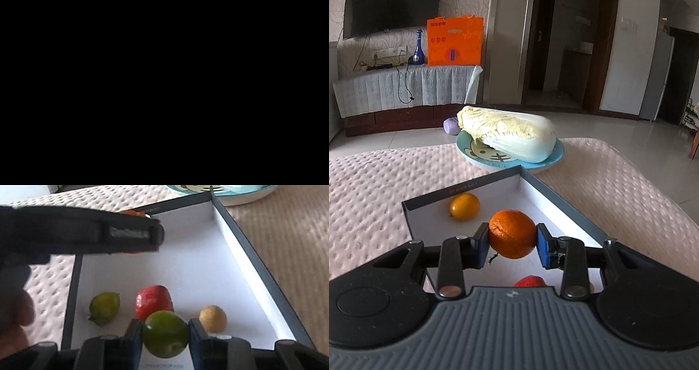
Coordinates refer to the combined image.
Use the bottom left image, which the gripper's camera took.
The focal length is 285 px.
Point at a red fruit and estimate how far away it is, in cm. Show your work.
Position in the image: (153, 301)
Endpoints: (134, 308), (170, 296)
Apparent span = sqrt((170 - 134)^2 + (308 - 296)^2) = 38 px
Actual span: about 3.2 cm
Depth = focal length * actual span / apparent span = 285 * 3.2 / 38 = 24.0 cm
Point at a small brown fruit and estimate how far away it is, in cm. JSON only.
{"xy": [213, 318], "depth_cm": 22.2}
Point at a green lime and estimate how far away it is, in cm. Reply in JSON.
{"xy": [165, 333], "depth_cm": 12.8}
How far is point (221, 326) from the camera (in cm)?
22.3
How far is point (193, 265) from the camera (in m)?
0.312
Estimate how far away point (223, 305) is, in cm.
25.8
